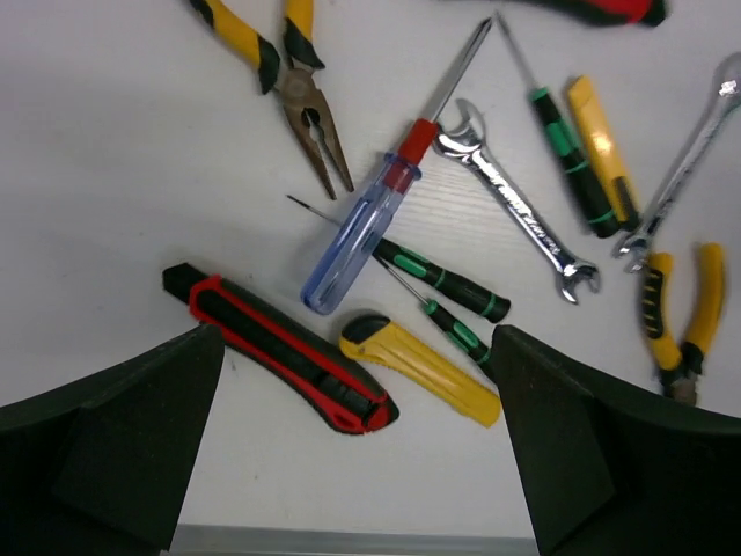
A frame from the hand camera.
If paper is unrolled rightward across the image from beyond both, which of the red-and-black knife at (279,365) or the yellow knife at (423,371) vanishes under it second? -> the yellow knife
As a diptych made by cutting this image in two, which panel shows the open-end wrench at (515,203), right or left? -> right
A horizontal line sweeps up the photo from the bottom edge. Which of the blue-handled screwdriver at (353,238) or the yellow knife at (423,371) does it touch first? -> the yellow knife
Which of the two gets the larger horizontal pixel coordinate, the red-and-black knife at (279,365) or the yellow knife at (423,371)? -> the yellow knife
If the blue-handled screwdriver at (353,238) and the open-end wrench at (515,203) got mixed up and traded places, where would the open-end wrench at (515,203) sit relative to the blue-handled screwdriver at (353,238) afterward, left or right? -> left
